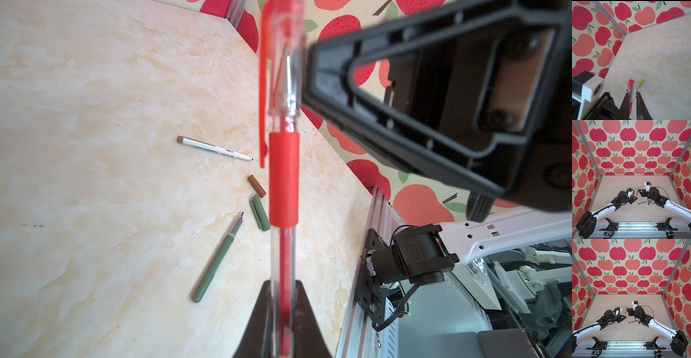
**Question:** Checking: how far is the red cap at pixel (x=287, y=61) from my camera right now in millimeters? Roughly is fine. Reply in plain English.
**Answer:** 61mm.

**Question:** So how far away from us is the red pen at pixel (x=283, y=185) in this picture in millimeters? Roughly is fine. Reply in plain English.
**Answer:** Roughly 64mm from the viewpoint.

**Question:** Are the camera and point (x=194, y=183) more than 200mm apart?
**Answer:** yes

**Question:** Point (x=431, y=174) or point (x=201, y=221), which one's closer? Reply in plain English.
**Answer:** Going with point (x=431, y=174).

**Question:** How far is the red cap at pixel (x=287, y=61) to point (x=58, y=274) in millimeters? Roughly is fine. Reply in plain English.
**Answer:** That's roughly 252mm.

**Question:** What's the depth to point (x=247, y=22) in millimeters? Roughly is fine. Reply in plain English.
**Answer:** It's about 688mm away.

**Question:** depth of point (x=94, y=35)
Answer in millimeters. Roughly is fine. Reply in plain English.
**Answer:** Around 316mm.

**Question:** What is the distance between the camera and point (x=224, y=34) in millimeters? Roughly is fine. Reply in plain English.
**Answer:** That's 583mm.

